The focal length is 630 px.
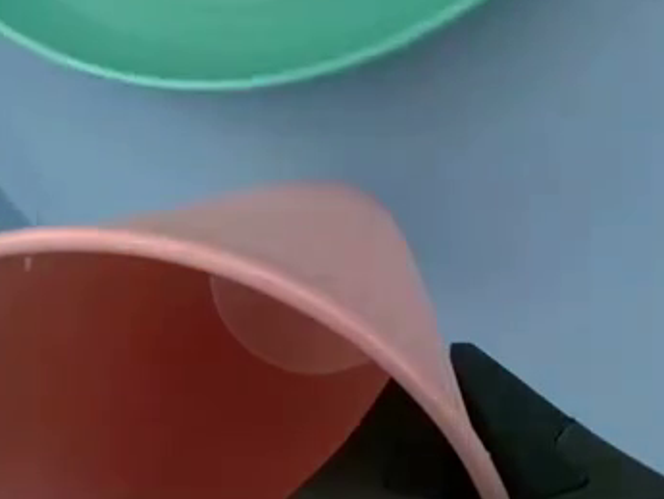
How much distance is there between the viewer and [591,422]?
200 millimetres

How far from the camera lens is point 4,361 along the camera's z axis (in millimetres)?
111

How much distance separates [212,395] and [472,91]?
114 millimetres

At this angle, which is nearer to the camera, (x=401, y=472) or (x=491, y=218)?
(x=401, y=472)

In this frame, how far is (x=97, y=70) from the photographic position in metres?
0.16

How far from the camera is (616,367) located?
0.20m

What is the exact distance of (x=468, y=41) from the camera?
179mm

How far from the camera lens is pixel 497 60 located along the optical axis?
0.18 m

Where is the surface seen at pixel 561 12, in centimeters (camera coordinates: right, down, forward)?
(6.6, -6.8, 17.4)

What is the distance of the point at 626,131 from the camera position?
18.1 centimetres

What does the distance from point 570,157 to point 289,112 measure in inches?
3.49

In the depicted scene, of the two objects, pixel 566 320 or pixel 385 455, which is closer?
pixel 385 455

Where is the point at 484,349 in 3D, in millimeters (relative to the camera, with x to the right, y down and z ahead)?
(51, 33, 204)

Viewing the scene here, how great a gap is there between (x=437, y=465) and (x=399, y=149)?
14.3 cm

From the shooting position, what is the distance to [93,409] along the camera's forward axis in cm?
13.0

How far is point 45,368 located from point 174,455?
3.5cm

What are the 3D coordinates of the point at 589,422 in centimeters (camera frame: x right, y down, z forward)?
(8.6, 5.8, 20.1)

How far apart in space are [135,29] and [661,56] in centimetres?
15.1

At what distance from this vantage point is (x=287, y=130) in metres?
0.20

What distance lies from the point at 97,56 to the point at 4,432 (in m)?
0.10

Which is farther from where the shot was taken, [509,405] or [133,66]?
[133,66]
